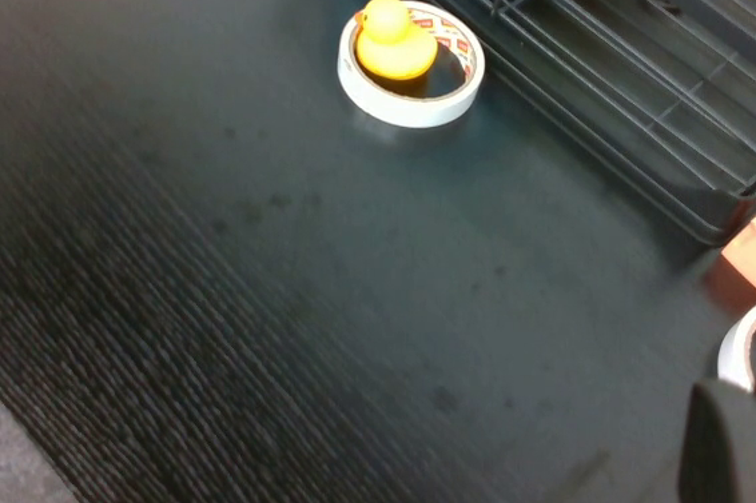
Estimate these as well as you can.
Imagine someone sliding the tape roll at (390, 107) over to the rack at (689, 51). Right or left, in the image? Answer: right
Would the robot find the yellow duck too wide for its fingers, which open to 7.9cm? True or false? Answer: False.
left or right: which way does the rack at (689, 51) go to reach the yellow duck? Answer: left
